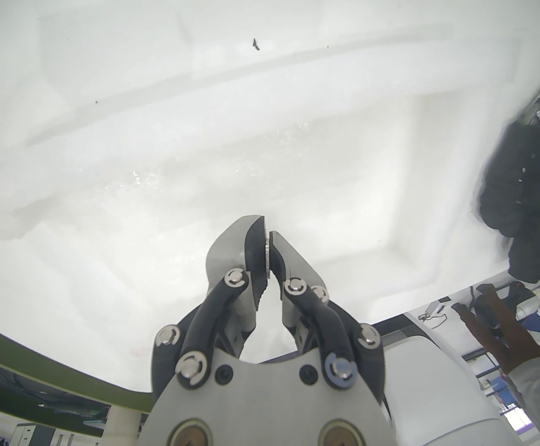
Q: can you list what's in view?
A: there's a two-fingered gripper, a white recessed surface, a curved green edge, some dark material on the right, and what looks like a person's hand or arm.
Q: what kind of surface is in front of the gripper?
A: a smooth white surface with a recess
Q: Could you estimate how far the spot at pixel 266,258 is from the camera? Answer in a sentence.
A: Looking through the camera, the spot at pixel 266,258 is about 126 millimetres away.
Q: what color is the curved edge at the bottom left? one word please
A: green
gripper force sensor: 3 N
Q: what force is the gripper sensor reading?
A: 3 newtons
